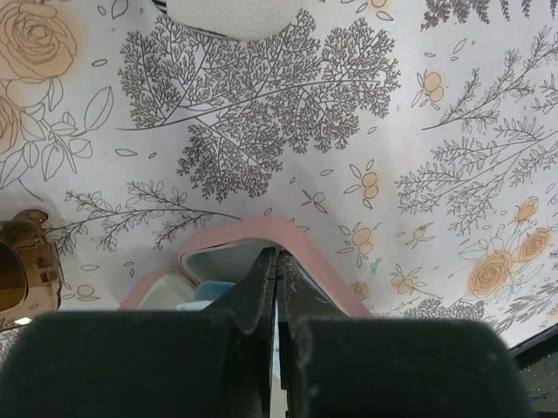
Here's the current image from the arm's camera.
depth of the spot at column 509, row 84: 19.5 cm
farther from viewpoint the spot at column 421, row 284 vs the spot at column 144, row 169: the spot at column 421, row 284
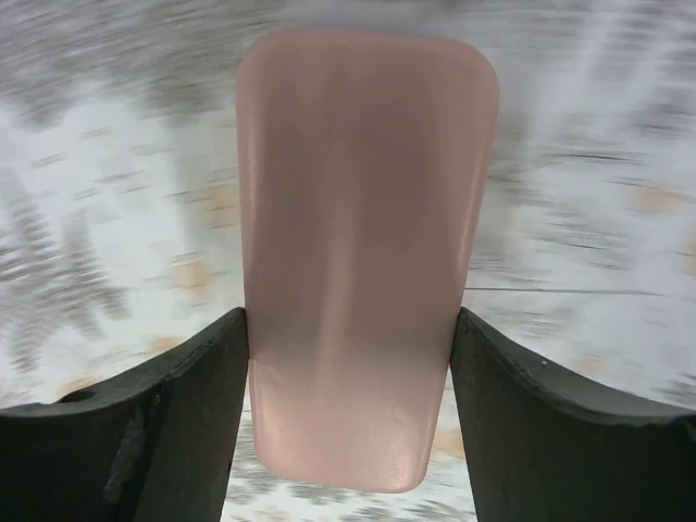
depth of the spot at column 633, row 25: 12.5 cm
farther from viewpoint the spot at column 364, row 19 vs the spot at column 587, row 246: the spot at column 587, row 246
